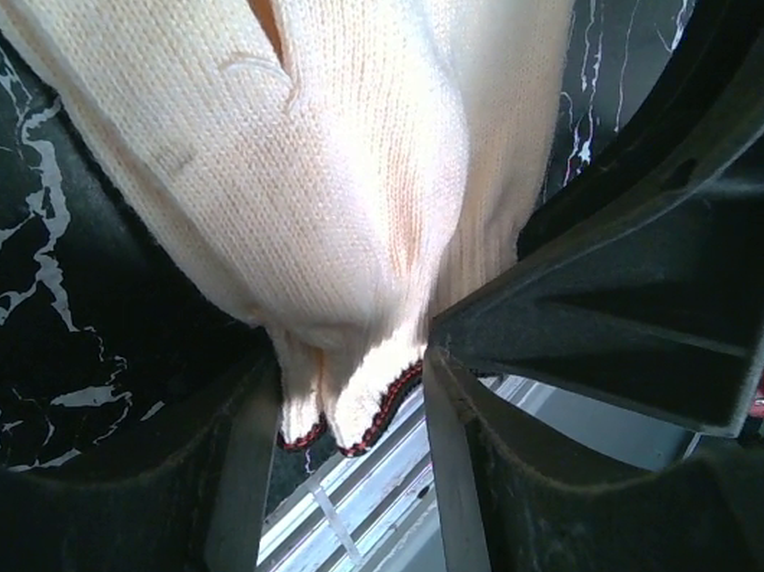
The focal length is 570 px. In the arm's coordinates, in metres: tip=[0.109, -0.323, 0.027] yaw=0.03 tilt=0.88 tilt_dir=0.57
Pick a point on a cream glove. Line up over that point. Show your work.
Cream glove: pixel (322, 113)
Where the gripper would land: (350, 358)
Error right in the picture ≈ -0.012 m
Error up in the picture ≈ 0.064 m
Picture right, in the arm's axes = (cos(yaw), sin(yaw)) = (cos(0.03), sin(0.03)) = (1.000, 0.030)
Picture up, in the arm's axes = (-sin(yaw), cos(yaw)) = (-0.030, 1.000)
Move = error right · picture right + error up · picture up = -0.012 · (1.000, 0.030) + 0.064 · (-0.030, 1.000) = (-0.014, 0.064) m
Goal = tip + move = (0.109, -0.323) + (-0.014, 0.064) = (0.095, -0.259) m
Length of the move = √((-0.014)² + 0.064²) = 0.066 m
Lined up before moving (within 0.02 m)? 0.066 ≥ 0.02, so no
